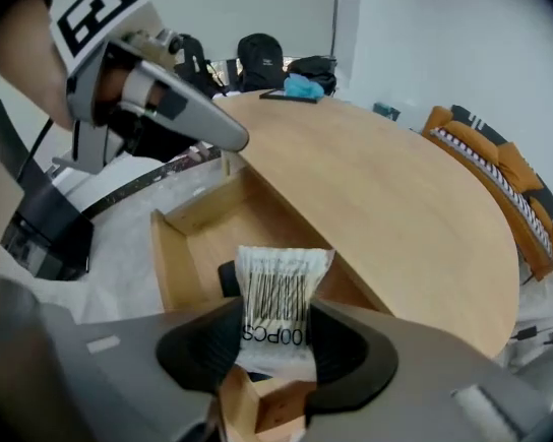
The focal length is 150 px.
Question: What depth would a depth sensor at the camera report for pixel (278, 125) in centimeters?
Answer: About 29.0 cm from the camera.

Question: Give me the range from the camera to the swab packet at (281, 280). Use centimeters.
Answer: 9.7 cm from the camera.

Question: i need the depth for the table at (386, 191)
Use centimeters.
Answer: Its depth is about 17.1 cm.

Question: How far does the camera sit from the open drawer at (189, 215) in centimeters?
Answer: Looks like 26.0 cm.

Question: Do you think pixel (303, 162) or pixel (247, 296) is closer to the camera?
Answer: Pixel (247, 296) is nearer.

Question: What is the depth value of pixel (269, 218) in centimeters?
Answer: Maybe 29.0 cm.

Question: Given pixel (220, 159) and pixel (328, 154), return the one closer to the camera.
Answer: I'd say pixel (328, 154).

